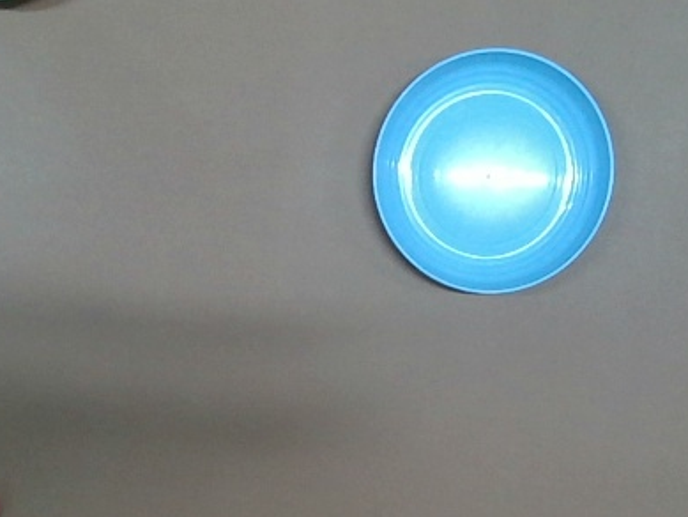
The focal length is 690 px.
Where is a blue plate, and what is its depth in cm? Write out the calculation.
Position in the image: (492, 163)
Edge pixels: (493, 50), (493, 293)
Span in pixels = 293 − 50 = 243 px
Physical span ≈ 19.5 cm
Depth = focal length × physical span / span in pixels = 690 × 19.5 / 243 = 55.4 cm
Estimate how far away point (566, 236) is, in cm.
57.0
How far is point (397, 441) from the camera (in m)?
0.618
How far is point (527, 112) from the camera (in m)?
0.566
